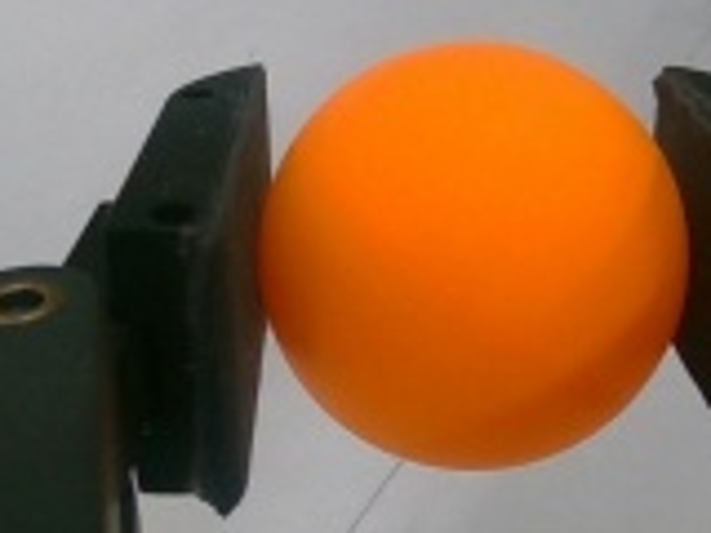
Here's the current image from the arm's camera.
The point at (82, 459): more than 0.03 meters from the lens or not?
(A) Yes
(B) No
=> A
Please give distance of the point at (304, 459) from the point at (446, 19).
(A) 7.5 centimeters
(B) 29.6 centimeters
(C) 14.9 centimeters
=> C
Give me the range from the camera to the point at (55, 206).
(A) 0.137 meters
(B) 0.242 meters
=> B
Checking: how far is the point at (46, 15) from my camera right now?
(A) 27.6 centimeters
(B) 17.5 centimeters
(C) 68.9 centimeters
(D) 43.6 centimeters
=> A
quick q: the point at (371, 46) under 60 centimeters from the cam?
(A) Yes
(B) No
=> A
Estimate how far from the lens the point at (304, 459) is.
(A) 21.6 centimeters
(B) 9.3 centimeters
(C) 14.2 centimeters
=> A
